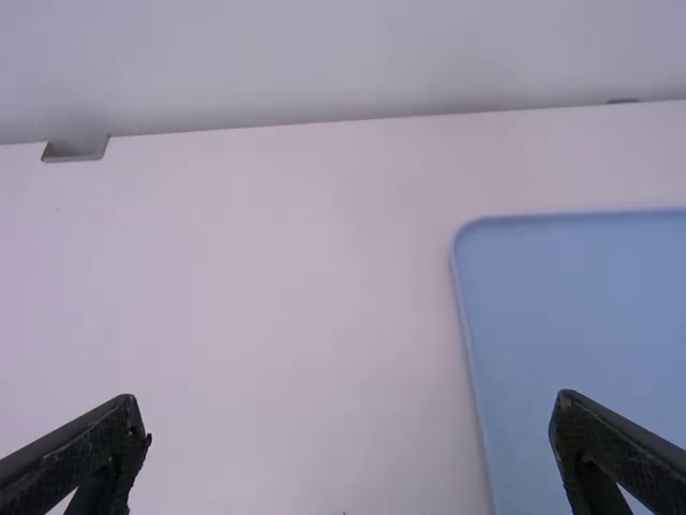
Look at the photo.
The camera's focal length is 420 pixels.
sensor-to-spot at x=188, y=319 distance - 33cm
larger camera distance the spot at x=108, y=40 or the spot at x=110, y=361 - the spot at x=108, y=40
far object the spot at x=383, y=266 vs the spot at x=414, y=417 - the spot at x=383, y=266
